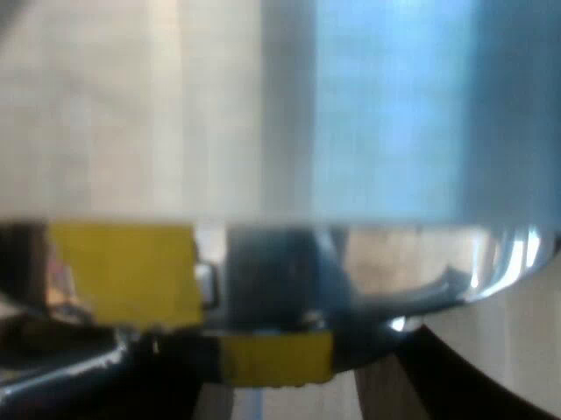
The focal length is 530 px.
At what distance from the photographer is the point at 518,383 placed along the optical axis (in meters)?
0.324

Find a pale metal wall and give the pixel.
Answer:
[263,105]
